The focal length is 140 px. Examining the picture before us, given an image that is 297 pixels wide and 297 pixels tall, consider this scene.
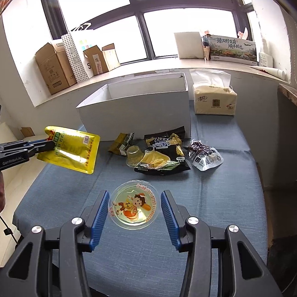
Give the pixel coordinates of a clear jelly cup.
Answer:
(133, 206)

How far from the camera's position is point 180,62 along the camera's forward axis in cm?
60.0

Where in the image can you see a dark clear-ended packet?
(204, 155)

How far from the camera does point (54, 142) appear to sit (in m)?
0.229

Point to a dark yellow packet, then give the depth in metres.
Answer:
(121, 142), 0.318 metres

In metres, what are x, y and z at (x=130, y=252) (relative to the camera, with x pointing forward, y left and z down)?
(0.163, 0.022, 0.151)

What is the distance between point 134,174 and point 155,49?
3.301 feet

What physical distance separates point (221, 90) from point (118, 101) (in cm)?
30.0

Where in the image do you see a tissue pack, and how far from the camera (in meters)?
(214, 98), 0.367 meters

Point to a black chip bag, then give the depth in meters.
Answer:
(163, 153), 0.273 meters

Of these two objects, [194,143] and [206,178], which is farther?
[194,143]

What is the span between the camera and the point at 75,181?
29.3 centimetres

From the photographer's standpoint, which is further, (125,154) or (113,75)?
(113,75)

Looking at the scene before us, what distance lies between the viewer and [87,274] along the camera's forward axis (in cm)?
13.4

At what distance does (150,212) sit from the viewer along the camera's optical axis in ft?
0.395

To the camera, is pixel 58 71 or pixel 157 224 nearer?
pixel 157 224

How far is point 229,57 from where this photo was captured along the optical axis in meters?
0.564

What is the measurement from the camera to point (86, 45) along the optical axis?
74.7 cm

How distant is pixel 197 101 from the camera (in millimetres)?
389

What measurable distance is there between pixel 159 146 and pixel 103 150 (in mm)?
166

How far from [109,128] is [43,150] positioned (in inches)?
7.34

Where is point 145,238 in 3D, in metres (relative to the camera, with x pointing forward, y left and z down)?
(0.178, 0.001, 0.134)

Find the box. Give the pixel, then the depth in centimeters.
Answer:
[136,114], 31.7 centimeters
